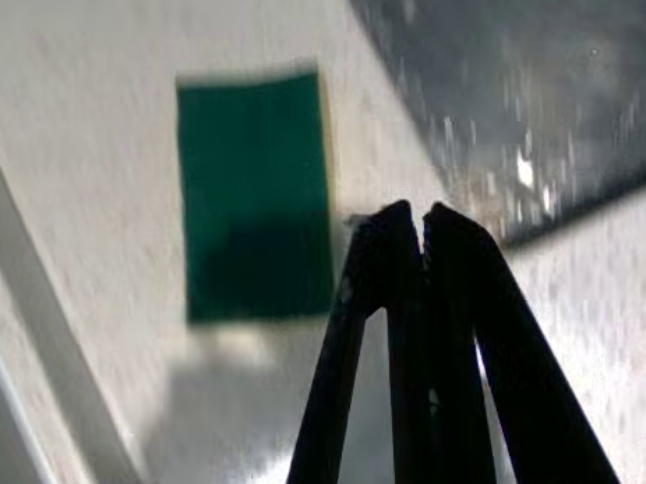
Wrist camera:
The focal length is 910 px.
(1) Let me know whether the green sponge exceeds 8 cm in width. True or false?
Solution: false
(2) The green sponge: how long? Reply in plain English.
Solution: The estimated length of the green sponge is 8.7 cm.
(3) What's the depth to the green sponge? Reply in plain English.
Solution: The z-distance from the camera to the green sponge is 32.8 cm.
